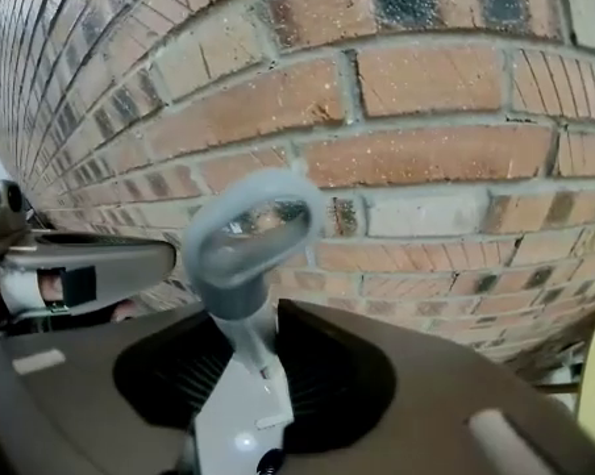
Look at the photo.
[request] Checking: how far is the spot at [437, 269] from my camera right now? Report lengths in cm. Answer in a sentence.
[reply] The spot at [437, 269] sits about 22.7 centimetres away.
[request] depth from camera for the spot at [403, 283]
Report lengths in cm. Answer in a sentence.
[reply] I'd say 25.8 centimetres.
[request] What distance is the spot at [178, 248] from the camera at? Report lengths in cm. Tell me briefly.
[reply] Roughly 35.0 centimetres from the viewpoint.
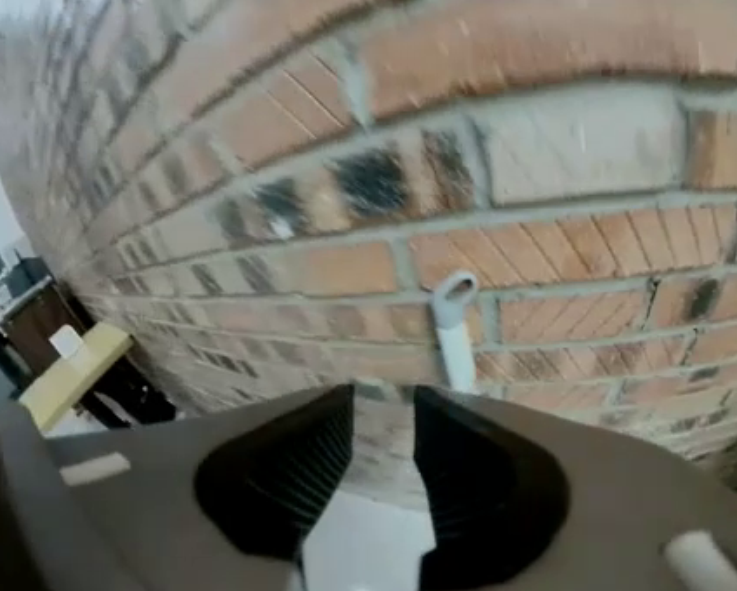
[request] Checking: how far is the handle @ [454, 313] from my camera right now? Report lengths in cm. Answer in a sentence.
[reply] The handle @ [454, 313] sits about 19.1 centimetres away.
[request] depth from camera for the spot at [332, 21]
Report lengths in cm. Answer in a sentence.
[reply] I'd say 9.9 centimetres.
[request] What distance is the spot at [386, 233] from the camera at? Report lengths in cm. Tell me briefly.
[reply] Roughly 17.9 centimetres from the viewpoint.
